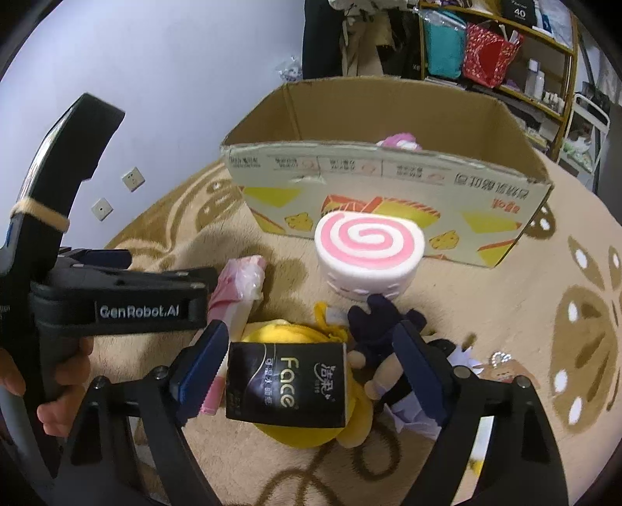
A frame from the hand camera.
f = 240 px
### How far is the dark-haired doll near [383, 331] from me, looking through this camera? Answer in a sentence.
From the viewpoint of this photo, the dark-haired doll near [383, 331] is 5.7 inches away.

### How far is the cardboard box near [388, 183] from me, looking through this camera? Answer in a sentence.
From the viewpoint of this photo, the cardboard box near [388, 183] is 5.6 inches away.

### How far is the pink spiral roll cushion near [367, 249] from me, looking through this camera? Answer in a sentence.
From the viewpoint of this photo, the pink spiral roll cushion near [367, 249] is 6.2 inches away.

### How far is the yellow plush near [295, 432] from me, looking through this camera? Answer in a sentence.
From the viewpoint of this photo, the yellow plush near [295, 432] is 4.5 inches away.

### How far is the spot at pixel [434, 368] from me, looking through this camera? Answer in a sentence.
From the viewpoint of this photo, the spot at pixel [434, 368] is 2.8 inches away.

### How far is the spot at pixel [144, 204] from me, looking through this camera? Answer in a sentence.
From the viewpoint of this photo, the spot at pixel [144, 204] is 36.3 inches away.

